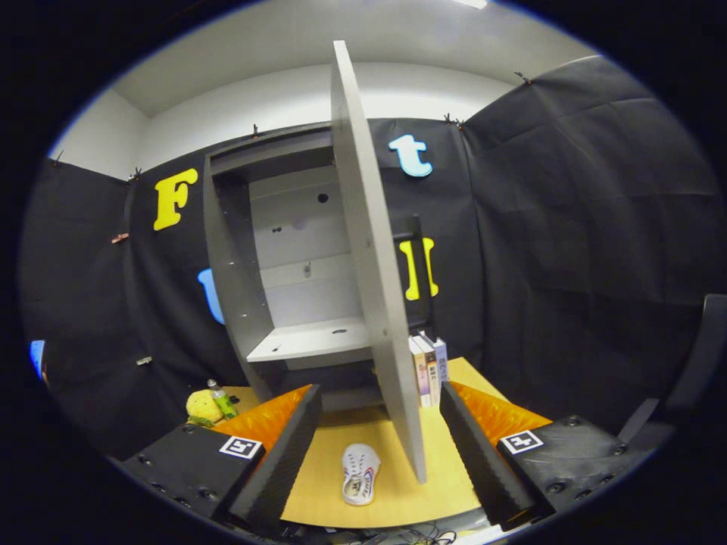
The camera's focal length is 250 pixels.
1. From the camera's point of view, is the grey cabinet near (246, 250) more than 1.5 meters away?
no
2. Find a pale shelf and give the pixel.
(310, 341)
3. Quick one: depth of the spot at pixel (562, 403), in m?
0.622 meters
